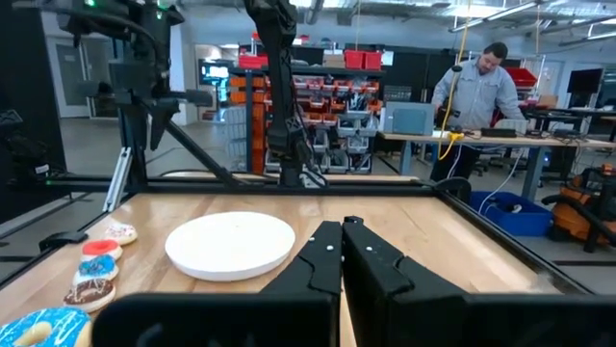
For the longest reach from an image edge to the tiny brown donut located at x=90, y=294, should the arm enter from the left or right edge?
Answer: right
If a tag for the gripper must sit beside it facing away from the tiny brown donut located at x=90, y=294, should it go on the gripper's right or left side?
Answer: right
